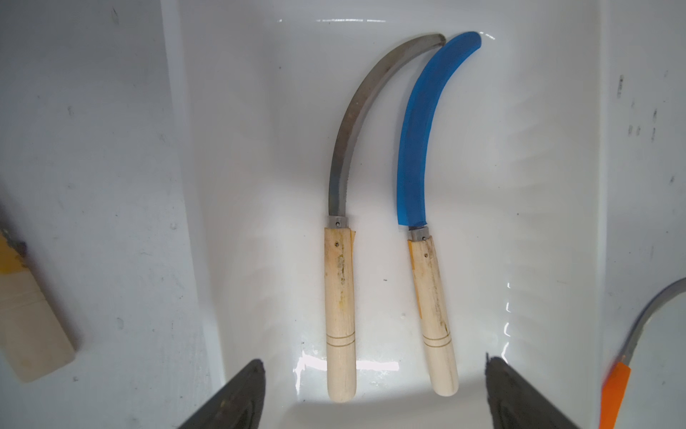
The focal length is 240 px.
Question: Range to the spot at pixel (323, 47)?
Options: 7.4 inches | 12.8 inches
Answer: 7.4 inches

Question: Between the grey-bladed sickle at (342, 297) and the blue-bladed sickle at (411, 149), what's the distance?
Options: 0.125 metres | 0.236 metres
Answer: 0.125 metres

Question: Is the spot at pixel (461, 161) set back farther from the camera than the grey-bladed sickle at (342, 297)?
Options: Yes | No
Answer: Yes

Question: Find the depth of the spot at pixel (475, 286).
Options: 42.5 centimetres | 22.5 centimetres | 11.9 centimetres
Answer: 22.5 centimetres

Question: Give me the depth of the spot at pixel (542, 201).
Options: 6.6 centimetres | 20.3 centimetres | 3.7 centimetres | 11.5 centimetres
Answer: 20.3 centimetres

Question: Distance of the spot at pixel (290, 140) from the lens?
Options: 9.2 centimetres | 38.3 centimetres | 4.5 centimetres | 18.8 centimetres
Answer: 18.8 centimetres

